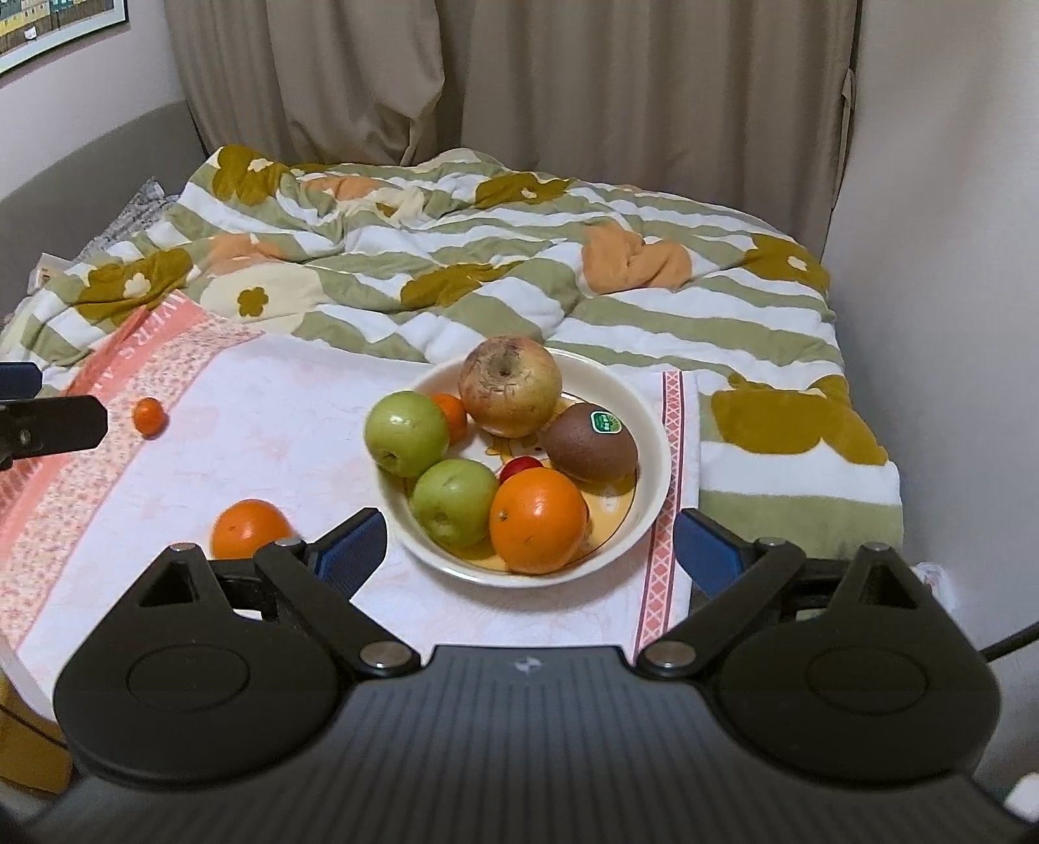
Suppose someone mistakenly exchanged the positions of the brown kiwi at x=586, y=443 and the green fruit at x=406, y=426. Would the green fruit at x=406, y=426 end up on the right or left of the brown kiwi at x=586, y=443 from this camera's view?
Right.
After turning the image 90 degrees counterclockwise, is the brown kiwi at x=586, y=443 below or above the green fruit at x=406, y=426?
Above.
